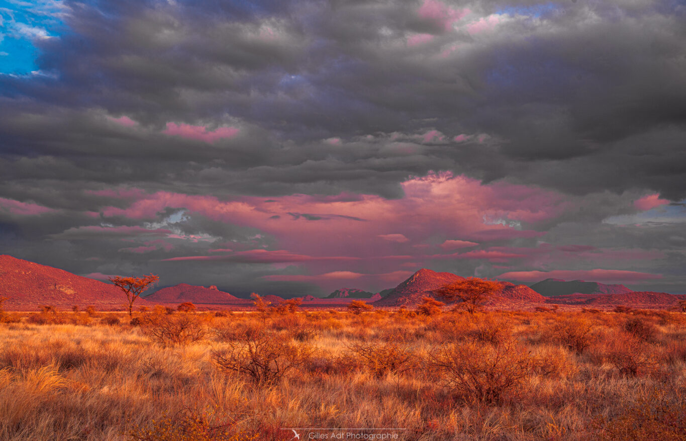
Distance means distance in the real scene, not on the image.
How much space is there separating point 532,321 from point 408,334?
1776cm

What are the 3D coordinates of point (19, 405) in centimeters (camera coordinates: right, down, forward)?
(-497, 284, 544)

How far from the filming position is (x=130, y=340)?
680 inches

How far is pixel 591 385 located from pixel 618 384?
700mm

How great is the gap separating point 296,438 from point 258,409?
1.21 metres

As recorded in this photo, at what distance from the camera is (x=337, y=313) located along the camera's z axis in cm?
5822

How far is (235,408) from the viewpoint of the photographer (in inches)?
230

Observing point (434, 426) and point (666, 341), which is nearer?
point (434, 426)

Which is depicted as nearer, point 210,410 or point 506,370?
point 210,410

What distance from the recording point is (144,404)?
6031mm

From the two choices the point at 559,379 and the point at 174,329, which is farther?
the point at 174,329

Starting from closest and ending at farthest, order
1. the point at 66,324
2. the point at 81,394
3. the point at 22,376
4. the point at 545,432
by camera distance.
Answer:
1. the point at 545,432
2. the point at 81,394
3. the point at 22,376
4. the point at 66,324

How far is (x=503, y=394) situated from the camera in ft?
23.0

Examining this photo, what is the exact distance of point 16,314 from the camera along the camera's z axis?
138 feet

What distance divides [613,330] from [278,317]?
23721 mm

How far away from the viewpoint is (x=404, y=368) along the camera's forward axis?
32.0 ft

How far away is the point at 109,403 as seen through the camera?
6.09 m

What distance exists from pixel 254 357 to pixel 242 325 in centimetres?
1498

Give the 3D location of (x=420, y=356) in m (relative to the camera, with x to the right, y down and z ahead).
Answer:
(2.29, 4.04, 10.48)

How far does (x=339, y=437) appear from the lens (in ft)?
16.4

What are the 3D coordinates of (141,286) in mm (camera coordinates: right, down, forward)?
(-27449, 9036, 48188)

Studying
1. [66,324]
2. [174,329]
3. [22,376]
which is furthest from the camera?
[66,324]

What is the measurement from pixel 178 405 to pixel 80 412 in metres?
1.43
